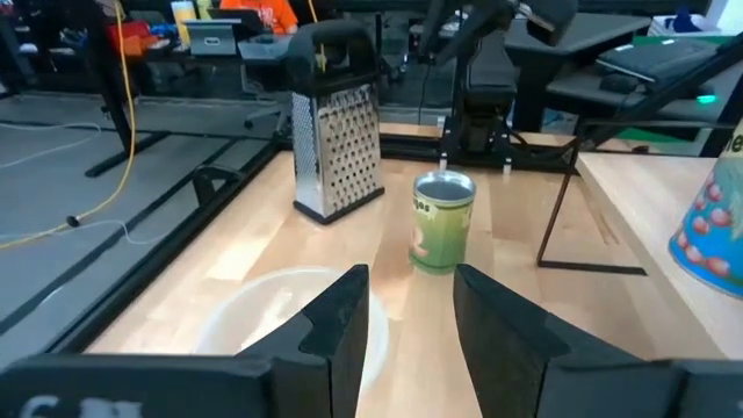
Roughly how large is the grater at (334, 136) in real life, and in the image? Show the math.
Actual span ≈ 19.1 cm
Endpoints: (331, 73), (340, 217)
Span in the image = √((340 − 331)² + (217 − 73)²) = 144 px
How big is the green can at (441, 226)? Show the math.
Actual span ≈ 11.7 cm
Endpoints: (439, 273), (445, 171)
Span in the image = √((445 − 439)² + (273 − 171)²) = 102 px
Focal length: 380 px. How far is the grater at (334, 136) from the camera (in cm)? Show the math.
Distance from the camera = focal length × actual span ÷ span in the image = 380 × 19.1 ÷ 144 = 50.4 cm
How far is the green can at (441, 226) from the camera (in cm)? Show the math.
Distance from the camera = focal length × actual span ÷ span in the image = 380 × 11.7 ÷ 102 = 43.6 cm
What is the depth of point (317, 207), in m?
0.517
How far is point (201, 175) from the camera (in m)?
0.591
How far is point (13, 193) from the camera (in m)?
2.304
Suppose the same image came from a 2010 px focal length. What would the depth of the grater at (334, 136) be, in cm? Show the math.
Distance from the camera = focal length × actual span ÷ span in the image = 2010 × 19.1 ÷ 144 = 266.6 cm
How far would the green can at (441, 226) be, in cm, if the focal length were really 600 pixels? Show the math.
Distance from the camera = focal length × actual span ÷ span in the image = 600 × 11.7 ÷ 102 = 68.8 cm
